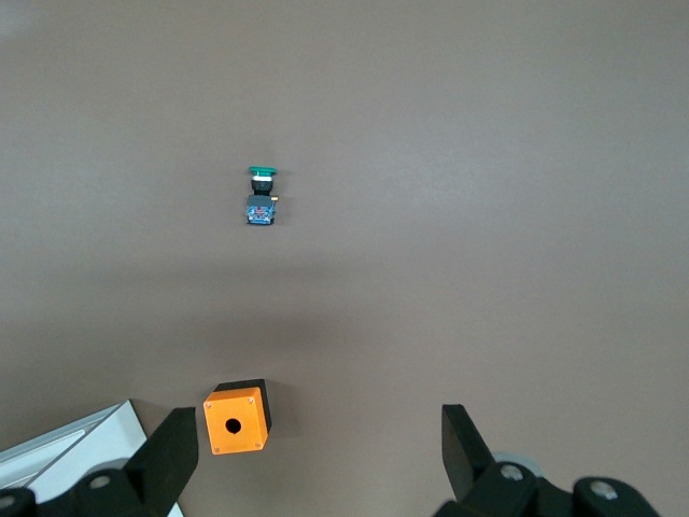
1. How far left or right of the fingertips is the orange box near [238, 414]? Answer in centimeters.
left by 13.3
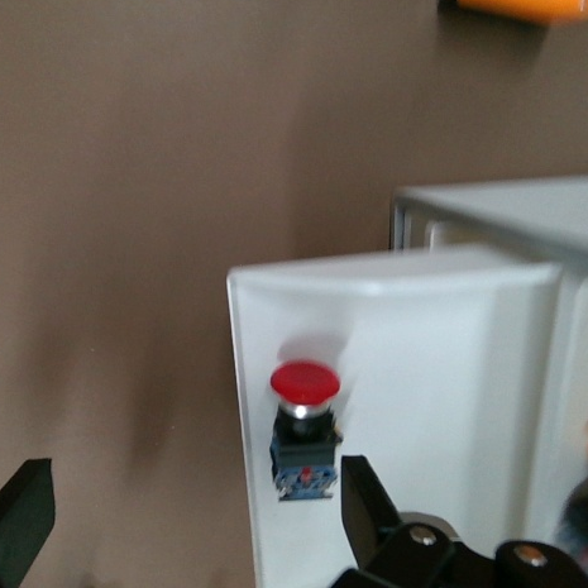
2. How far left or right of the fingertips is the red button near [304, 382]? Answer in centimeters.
right by 4.8
